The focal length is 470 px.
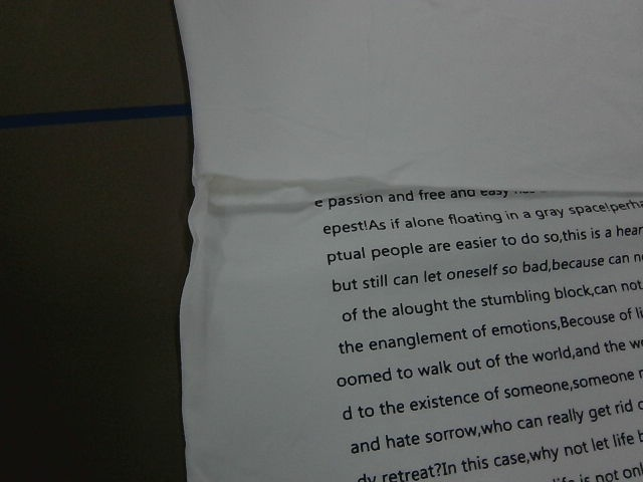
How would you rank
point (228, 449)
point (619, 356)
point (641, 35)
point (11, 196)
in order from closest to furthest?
point (228, 449), point (11, 196), point (619, 356), point (641, 35)

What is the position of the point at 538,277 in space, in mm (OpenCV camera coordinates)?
(167, 26, 361)

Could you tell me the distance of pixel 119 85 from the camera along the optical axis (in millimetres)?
356

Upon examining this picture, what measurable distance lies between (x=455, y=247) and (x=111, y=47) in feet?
1.011

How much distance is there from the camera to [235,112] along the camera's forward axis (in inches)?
14.25

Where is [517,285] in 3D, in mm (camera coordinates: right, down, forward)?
(150, 32, 358)

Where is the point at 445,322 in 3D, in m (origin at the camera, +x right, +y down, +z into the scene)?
(0.090, 0.058, 0.342)

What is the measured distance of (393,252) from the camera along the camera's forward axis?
1.149 feet

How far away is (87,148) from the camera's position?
34.3cm

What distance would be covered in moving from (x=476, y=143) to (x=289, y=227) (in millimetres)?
169

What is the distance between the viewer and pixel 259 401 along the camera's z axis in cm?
31.8

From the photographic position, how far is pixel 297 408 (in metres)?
0.320

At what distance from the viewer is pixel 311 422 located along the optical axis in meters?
0.319

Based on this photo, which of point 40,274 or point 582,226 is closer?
point 40,274

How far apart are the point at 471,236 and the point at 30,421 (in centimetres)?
33.2

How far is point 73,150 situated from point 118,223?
65 mm

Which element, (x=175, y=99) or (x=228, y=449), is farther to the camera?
(x=175, y=99)

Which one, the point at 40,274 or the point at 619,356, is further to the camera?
the point at 619,356

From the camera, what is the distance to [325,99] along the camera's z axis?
374mm

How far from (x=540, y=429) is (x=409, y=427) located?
9.7 cm

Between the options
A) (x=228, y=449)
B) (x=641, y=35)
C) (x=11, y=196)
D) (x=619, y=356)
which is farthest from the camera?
(x=641, y=35)

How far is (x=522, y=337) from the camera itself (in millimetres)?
349

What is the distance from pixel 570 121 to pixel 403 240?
0.185 metres
